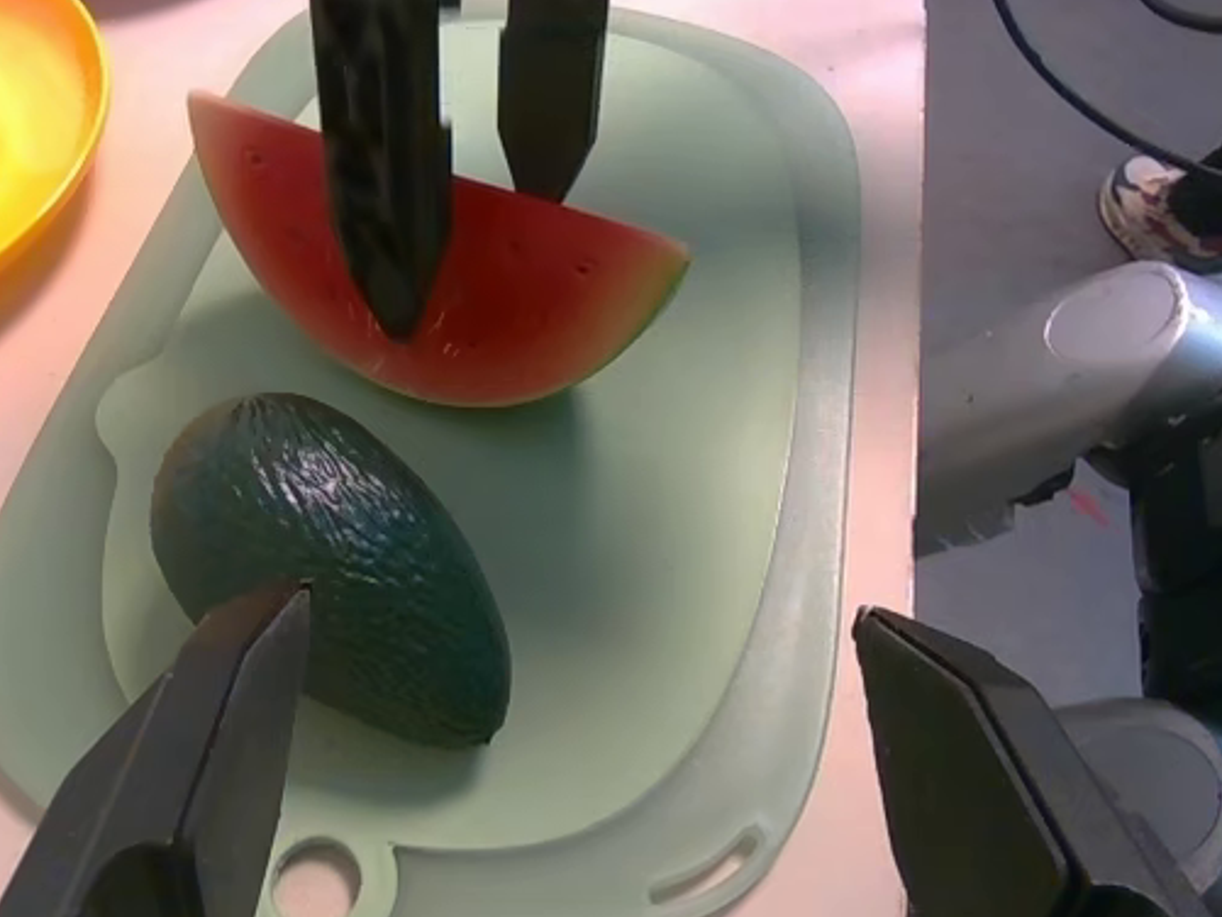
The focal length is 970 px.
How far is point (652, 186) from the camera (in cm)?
29.9
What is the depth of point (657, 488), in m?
0.24
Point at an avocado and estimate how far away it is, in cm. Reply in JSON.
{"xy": [274, 488], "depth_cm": 18.0}
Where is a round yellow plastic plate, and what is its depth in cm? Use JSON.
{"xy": [30, 47], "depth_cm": 31.4}
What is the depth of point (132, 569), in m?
0.23
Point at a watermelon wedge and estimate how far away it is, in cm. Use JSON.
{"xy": [545, 286], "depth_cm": 20.6}
